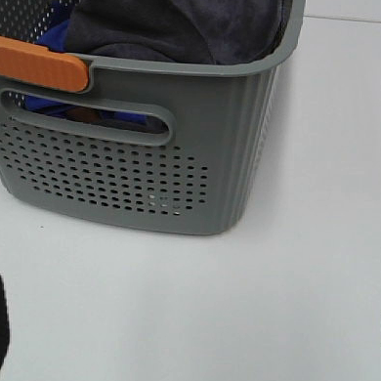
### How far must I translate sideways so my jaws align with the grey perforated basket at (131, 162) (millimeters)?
left: 47

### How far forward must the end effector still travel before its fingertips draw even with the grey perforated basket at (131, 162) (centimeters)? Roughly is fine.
24

